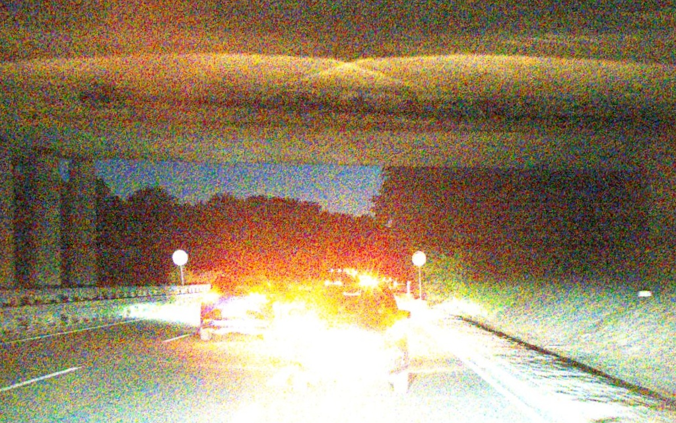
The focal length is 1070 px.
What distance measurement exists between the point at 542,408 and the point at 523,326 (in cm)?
2565

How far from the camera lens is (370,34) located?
59.7 ft

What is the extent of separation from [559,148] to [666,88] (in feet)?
33.9

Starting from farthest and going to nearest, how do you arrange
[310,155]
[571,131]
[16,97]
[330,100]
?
[310,155], [571,131], [330,100], [16,97]

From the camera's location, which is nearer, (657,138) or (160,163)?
(657,138)

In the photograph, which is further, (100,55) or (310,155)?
(310,155)

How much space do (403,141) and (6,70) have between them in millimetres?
13307

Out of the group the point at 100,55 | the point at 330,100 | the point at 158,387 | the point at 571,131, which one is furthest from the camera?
the point at 571,131

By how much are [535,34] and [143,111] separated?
11880 mm

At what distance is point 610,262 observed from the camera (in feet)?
143

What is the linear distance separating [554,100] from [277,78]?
7.82m

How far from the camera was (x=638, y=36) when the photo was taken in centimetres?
1812

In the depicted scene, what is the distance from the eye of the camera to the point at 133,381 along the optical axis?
16.6 m

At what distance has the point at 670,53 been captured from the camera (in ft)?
64.9

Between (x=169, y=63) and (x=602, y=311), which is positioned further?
(x=602, y=311)

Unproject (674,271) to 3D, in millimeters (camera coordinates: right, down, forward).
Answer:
(9919, 1676, 31049)

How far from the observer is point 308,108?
2792cm

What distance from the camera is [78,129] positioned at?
93.9 ft

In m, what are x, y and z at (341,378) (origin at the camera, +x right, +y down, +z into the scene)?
(0.05, 2.03, 13.53)

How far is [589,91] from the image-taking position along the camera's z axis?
25.3 meters

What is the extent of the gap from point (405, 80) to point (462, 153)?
14619 mm

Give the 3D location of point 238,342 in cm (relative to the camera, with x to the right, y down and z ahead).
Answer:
(-253, 318, 2706)

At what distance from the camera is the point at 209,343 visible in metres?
26.8
